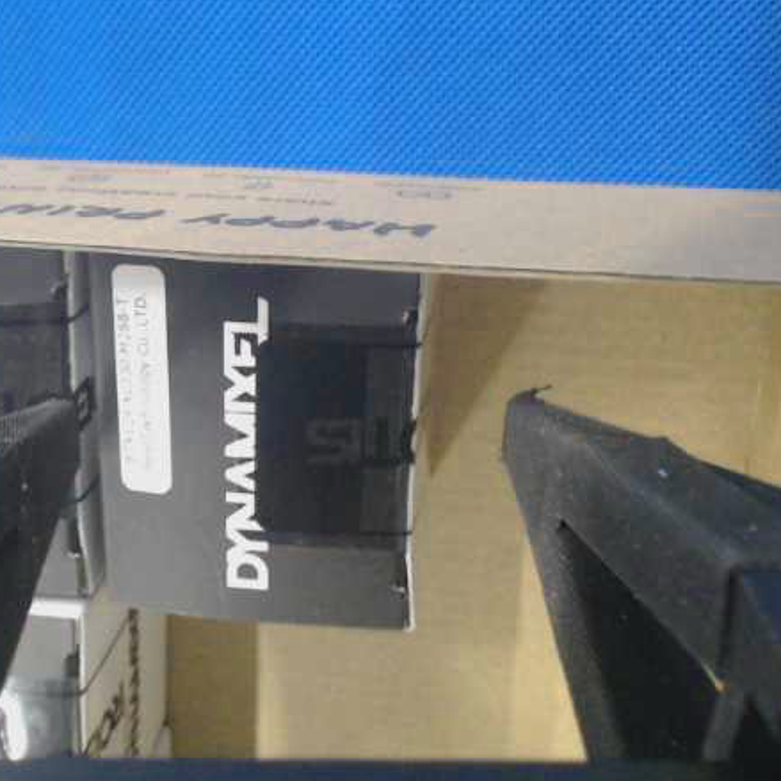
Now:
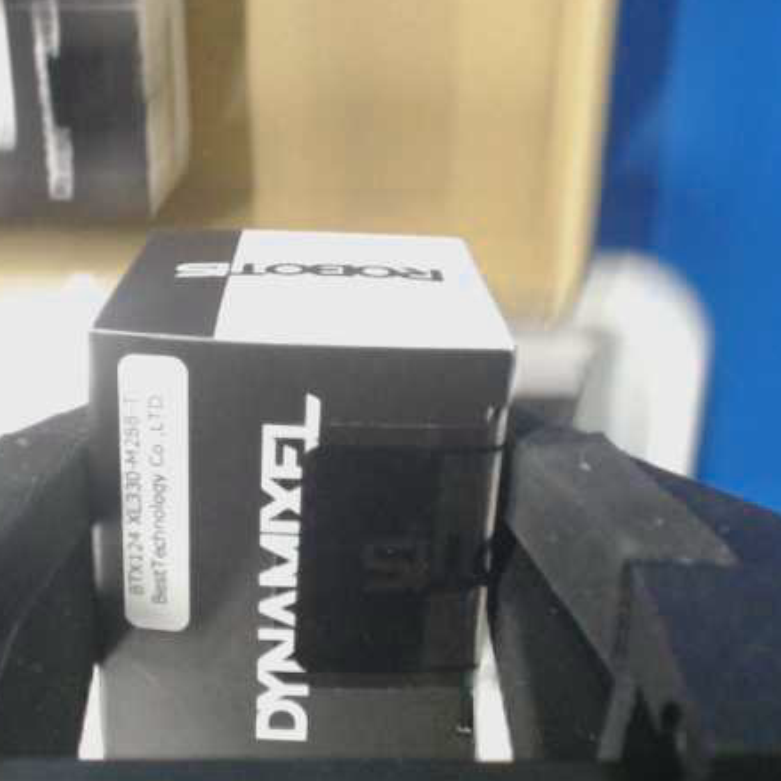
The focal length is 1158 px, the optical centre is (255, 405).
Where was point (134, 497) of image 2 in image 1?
moved
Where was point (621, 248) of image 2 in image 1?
out of view
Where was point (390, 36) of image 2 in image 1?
out of view
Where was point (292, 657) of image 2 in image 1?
moved
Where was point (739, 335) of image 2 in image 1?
out of view
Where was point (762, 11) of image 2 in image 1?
out of view
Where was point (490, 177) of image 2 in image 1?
out of view
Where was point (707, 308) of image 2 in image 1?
out of view
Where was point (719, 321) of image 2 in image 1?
out of view
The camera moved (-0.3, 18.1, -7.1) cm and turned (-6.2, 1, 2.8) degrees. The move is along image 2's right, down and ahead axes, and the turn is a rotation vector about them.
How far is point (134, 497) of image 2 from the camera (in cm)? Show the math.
Match in image 1: it moved, so can't triangulate
Depth by eye: about 13.2 cm
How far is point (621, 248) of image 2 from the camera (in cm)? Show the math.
Match in image 1: out of view, so can't triangulate
Depth by eye: about 34.9 cm
